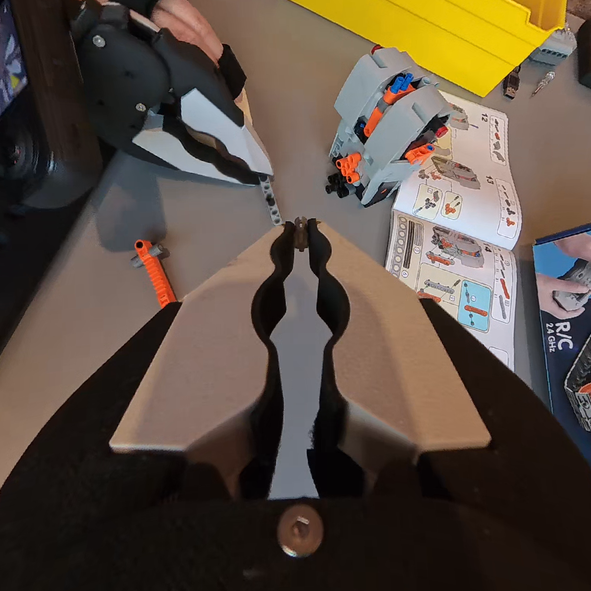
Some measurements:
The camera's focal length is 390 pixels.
Operator: Is the spot at pixel [303, 489] less than 7 in away from where the picture was taken? Answer yes or no.
Robot: No.
Operator: Depth to the spot at pixel [345, 20], please. [inches] Roughly is fine. Number only.
Robot: 16
Operator: Range to the spot at pixel [251, 362], in inches? Roughly is fine. Number only.
Robot: 3
